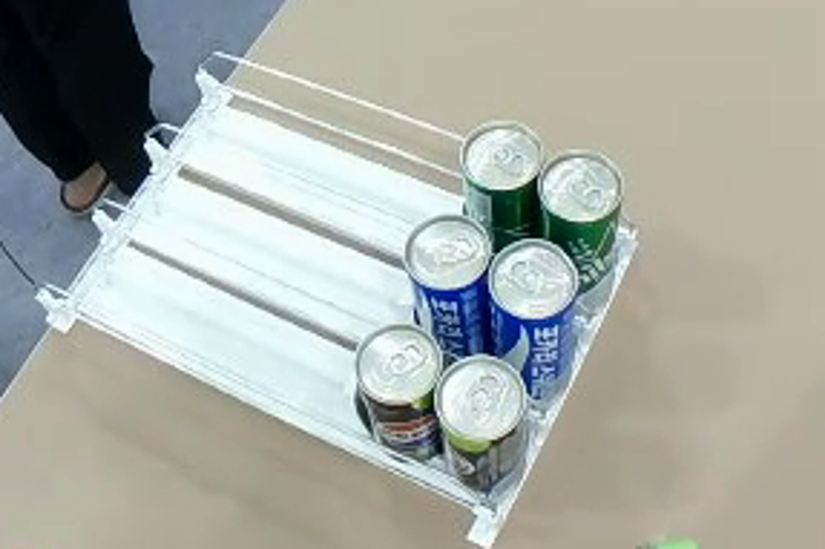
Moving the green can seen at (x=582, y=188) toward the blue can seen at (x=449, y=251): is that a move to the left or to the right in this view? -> Left.
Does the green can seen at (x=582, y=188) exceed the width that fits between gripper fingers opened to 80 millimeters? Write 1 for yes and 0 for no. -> 0
